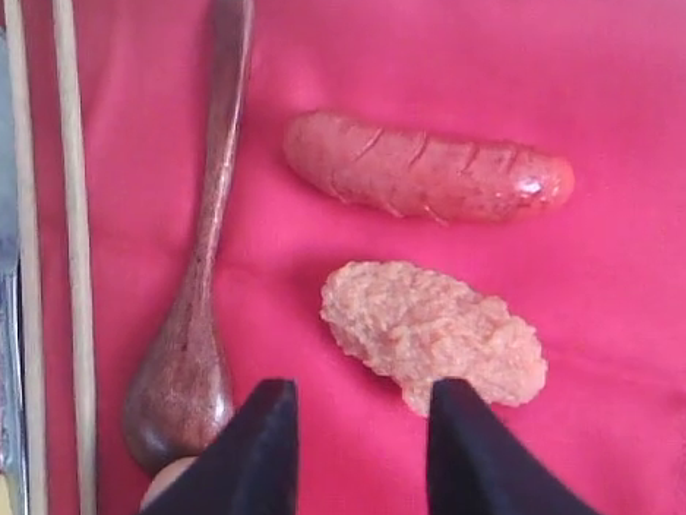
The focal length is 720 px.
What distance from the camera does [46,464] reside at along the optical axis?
26.7 cm

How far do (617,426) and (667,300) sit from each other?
4.2 centimetres

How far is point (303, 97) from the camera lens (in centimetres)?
25.6

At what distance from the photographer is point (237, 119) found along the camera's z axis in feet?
0.852

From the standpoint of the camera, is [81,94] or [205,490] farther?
[81,94]

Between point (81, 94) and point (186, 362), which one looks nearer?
point (186, 362)

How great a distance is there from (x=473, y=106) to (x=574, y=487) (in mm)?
126

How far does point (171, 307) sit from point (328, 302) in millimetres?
62

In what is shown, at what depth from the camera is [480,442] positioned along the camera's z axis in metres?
0.094

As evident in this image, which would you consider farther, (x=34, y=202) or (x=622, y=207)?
(x=34, y=202)

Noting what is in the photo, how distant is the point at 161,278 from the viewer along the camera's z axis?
0.867 feet

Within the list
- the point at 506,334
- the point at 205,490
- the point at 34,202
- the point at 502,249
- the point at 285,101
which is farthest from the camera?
the point at 34,202

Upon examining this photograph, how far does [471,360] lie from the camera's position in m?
0.215

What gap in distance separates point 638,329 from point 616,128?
6.4 cm

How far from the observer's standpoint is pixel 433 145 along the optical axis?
0.225 meters

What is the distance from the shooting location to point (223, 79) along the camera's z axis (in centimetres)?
26.0

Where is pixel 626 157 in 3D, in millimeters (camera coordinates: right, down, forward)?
(90, -32, 227)

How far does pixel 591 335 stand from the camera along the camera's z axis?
0.746 feet

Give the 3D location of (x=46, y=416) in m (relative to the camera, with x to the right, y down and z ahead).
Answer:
(-0.108, 0.058, 0.270)

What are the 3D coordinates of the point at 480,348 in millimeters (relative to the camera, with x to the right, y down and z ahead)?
(41, 27, 215)

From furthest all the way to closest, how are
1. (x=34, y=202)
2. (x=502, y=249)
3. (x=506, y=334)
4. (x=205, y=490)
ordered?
1. (x=34, y=202)
2. (x=502, y=249)
3. (x=506, y=334)
4. (x=205, y=490)

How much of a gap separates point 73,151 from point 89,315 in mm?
62

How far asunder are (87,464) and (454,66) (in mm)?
189
